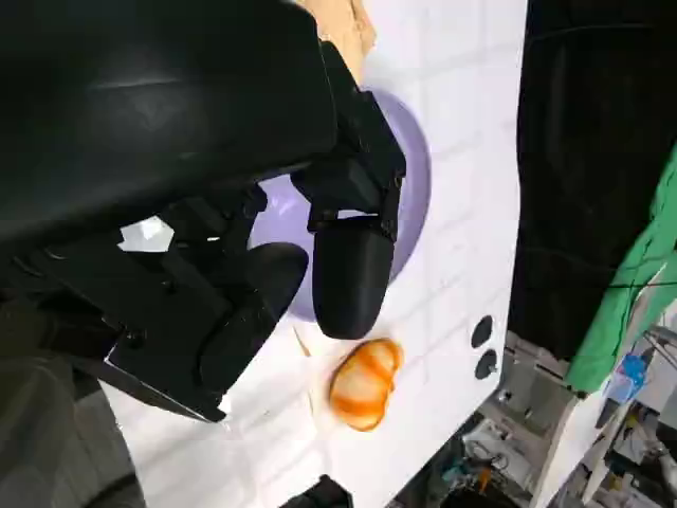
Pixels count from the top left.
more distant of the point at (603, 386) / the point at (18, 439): the point at (603, 386)
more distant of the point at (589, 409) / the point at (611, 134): the point at (589, 409)
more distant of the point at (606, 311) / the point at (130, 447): the point at (606, 311)
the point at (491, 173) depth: 52.3 centimetres
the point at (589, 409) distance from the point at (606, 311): 36.5 centimetres
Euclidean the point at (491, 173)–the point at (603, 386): 88.1 centimetres
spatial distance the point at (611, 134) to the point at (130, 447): 86.3 centimetres
